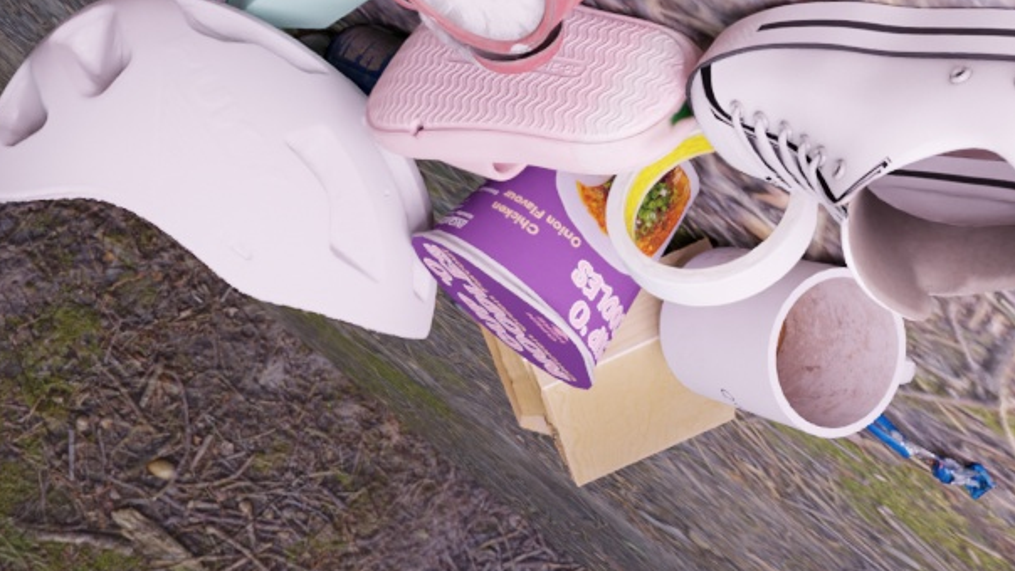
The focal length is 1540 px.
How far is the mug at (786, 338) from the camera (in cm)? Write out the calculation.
Edges: (661, 348), (905, 348)
Actual size parallel to the image plane ~ 12.7 cm
Size in pixels = 905 - 661 = 244 px
Distance = focal length * actual size / size in pixels = 1540 * 12.7 / 244 = 80.2 cm
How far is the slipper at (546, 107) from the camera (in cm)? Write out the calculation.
Edges: (366, 103), (687, 90)
Actual size parallel to the image plane ~ 15.6 cm
Size in pixels = sqrt((687 - 366)**2 + (103 - 90)**2) = 321 px
Distance = focal length * actual size / size in pixels = 1540 * 15.6 / 321 = 74.8 cm
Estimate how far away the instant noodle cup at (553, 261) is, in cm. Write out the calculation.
Edges: (683, 162), (563, 382)
Actual size parallel to the image plane ~ 13.3 cm
Size in pixels = sqrt((683 - 563)**2 + (382 - 162)**2) = 251 px
Distance = focal length * actual size / size in pixels = 1540 * 13.3 / 251 = 81.6 cm
